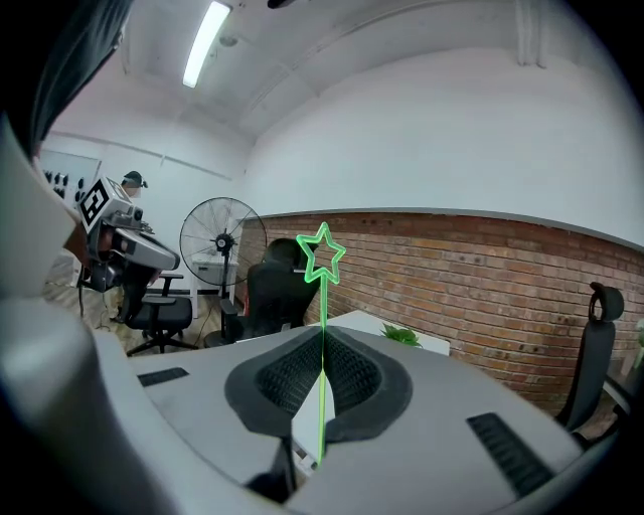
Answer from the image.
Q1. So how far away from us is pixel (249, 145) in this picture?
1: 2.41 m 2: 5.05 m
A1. 1

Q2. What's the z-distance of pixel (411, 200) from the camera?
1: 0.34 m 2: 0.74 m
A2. 2

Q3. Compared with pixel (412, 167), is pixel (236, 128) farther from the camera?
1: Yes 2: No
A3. 1

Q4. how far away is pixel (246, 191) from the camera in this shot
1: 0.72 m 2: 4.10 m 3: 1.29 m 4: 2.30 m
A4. 4

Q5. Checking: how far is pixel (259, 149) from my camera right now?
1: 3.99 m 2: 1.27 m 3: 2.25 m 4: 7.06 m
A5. 3

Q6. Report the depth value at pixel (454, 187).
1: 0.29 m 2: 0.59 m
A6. 2

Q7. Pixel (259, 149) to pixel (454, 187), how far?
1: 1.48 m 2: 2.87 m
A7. 2

